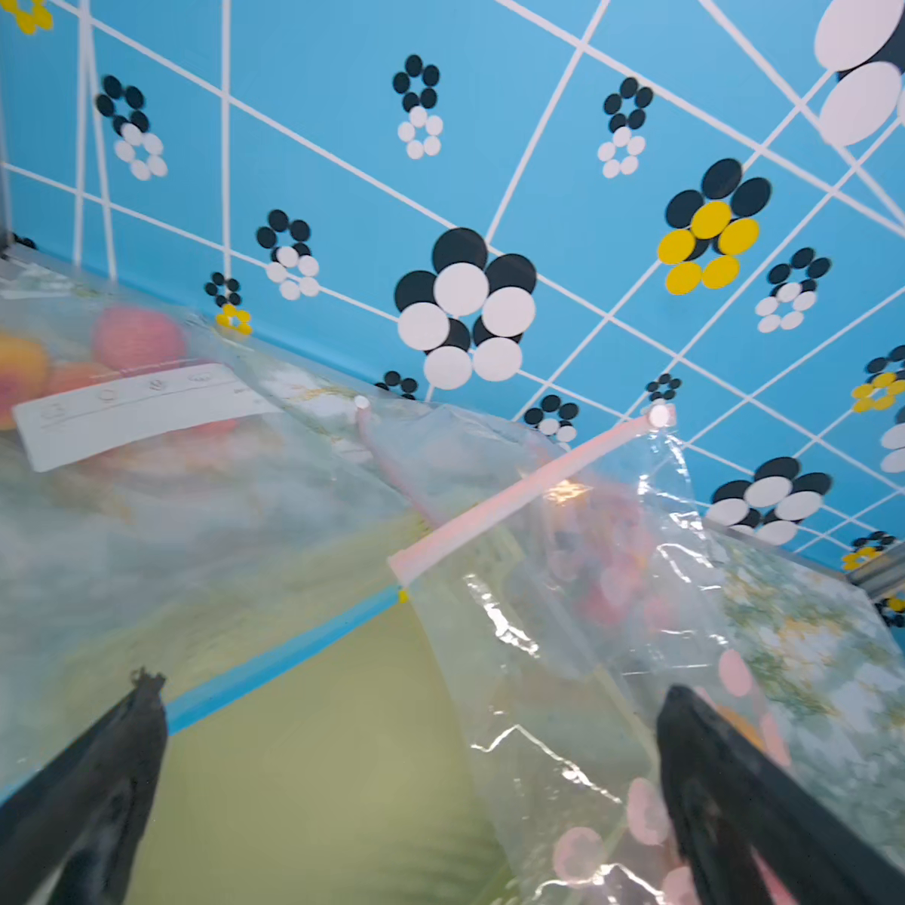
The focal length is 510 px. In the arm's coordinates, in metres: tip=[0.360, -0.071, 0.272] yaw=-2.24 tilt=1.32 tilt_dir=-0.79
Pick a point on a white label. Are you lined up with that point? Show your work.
White label: pixel (139, 422)
Going straight down, the gripper lands at: (187, 903)
Error right in the image ≈ -0.100 m
Error up in the image ≈ 0.191 m
Image right, in the arm's axes = (cos(yaw), sin(yaw)) = (cos(-2.24), sin(-2.24)) = (-0.620, -0.784)
Image up, in the arm's axes = (-sin(yaw), cos(yaw)) = (0.784, -0.620)
Move = error right × image right + error up × image up = -0.100 × (-0.620, -0.784) + 0.191 × (0.784, -0.620) = (0.212, -0.040) m
Goal = tip + move = (0.360, -0.071) + (0.212, -0.040) = (0.572, -0.111) m
Length of the move = √(0.212² + (-0.040)²) = 0.216 m
Lined up (within 0.02 m)? 0.216 ≥ 0.02, so no
